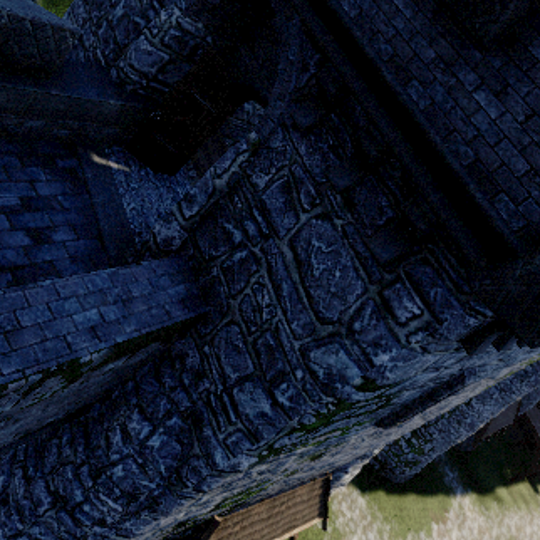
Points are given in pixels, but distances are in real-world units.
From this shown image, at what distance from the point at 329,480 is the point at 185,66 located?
11.1m

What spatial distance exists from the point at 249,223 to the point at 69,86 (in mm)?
3789

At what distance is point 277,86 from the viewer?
22.6ft

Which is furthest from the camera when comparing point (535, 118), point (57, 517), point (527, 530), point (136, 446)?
point (527, 530)

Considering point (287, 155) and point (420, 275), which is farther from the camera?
point (287, 155)

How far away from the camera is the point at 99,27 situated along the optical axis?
10.0 metres

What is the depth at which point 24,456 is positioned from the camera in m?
9.07

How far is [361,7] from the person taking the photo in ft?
18.5

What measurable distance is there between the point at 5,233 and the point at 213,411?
3618mm

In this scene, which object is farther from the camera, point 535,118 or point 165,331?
point 165,331

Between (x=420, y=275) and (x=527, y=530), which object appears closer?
(x=420, y=275)

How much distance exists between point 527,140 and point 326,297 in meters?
2.79

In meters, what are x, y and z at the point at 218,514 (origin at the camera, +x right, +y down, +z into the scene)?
(-1.04, 4.92, 11.82)

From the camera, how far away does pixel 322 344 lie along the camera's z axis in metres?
6.30

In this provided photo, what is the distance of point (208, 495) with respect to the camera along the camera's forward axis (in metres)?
8.39

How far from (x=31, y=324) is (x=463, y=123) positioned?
466cm

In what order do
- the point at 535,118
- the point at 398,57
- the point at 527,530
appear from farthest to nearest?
the point at 527,530, the point at 398,57, the point at 535,118

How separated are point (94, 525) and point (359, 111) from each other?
6.99 meters

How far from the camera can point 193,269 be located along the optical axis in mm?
7772

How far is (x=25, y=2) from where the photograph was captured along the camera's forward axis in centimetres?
747

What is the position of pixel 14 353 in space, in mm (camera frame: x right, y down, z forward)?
(-2405, 744, 5242)

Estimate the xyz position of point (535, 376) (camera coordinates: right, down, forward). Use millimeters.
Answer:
(11238, 4346, 23204)

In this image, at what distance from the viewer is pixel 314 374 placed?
6.36 m
